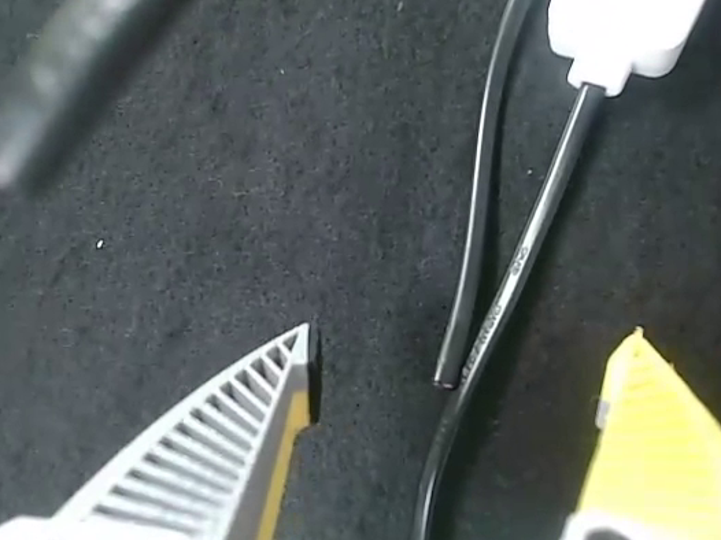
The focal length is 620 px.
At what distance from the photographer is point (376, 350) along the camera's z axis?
145mm

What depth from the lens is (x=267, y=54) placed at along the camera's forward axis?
16.3 centimetres

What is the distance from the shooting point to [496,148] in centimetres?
14.3

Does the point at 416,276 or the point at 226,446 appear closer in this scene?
the point at 226,446

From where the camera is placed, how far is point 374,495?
0.141 metres

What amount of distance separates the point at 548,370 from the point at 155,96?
0.413 feet

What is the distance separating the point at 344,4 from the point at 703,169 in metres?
0.094

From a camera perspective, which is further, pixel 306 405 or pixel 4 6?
pixel 4 6

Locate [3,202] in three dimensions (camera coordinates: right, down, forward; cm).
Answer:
(-10.5, -2.0, 18.1)

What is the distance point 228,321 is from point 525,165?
81mm

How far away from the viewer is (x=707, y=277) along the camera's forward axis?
0.127m

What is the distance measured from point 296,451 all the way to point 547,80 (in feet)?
0.341

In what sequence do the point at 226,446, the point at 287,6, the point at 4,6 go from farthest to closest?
the point at 4,6 > the point at 287,6 > the point at 226,446

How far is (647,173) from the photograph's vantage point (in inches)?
5.23

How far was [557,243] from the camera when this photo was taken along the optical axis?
0.447ft

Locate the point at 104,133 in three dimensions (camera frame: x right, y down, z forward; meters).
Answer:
(-0.073, -0.039, 0.175)

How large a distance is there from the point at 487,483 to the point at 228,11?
13.7 cm

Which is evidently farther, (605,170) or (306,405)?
(605,170)

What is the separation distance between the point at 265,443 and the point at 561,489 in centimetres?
6.8

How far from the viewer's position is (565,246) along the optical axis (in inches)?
5.34

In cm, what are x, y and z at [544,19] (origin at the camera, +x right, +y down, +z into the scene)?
(4.3, -5.8, 14.3)

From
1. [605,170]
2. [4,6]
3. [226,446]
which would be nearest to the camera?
[226,446]

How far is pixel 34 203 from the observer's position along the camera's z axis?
0.178 meters
